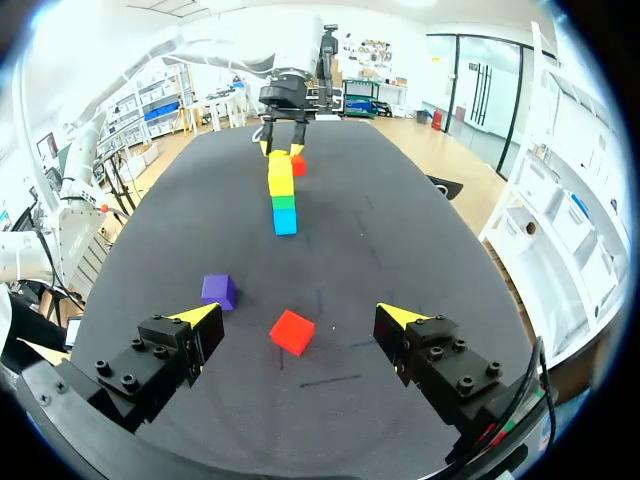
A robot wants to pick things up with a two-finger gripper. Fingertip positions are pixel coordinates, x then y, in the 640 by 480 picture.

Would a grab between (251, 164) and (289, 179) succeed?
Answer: No

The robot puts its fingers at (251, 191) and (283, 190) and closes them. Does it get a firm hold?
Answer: No

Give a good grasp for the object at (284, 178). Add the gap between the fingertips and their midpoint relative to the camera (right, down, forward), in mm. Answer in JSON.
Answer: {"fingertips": [[263, 187], [300, 184]], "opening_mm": 50, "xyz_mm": [-33, -64, 281]}

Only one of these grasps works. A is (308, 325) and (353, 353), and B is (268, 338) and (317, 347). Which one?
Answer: B

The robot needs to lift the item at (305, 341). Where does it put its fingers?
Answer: [[271, 324], [317, 350]]

